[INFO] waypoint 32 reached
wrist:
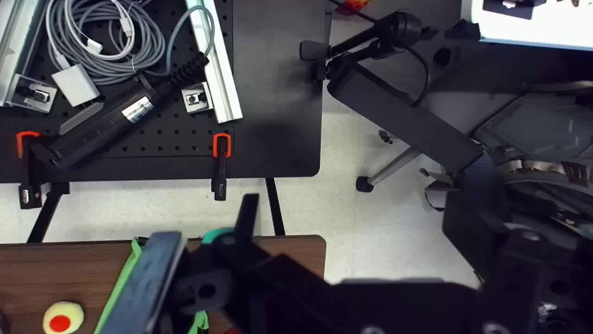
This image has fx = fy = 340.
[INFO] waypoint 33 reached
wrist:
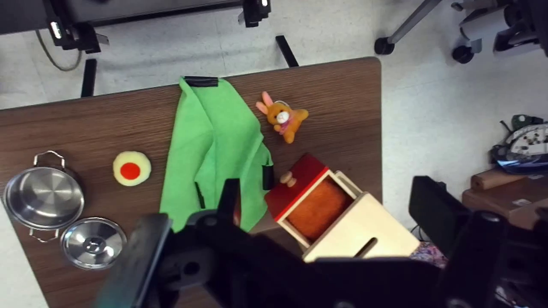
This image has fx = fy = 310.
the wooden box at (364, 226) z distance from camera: 486 millimeters
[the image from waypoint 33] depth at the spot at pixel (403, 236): 503 millimeters
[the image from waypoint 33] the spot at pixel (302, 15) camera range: 1129 millimeters
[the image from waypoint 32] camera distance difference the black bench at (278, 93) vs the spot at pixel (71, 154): 98 millimeters
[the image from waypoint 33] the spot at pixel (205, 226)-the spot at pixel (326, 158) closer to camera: The spot at pixel (205, 226)
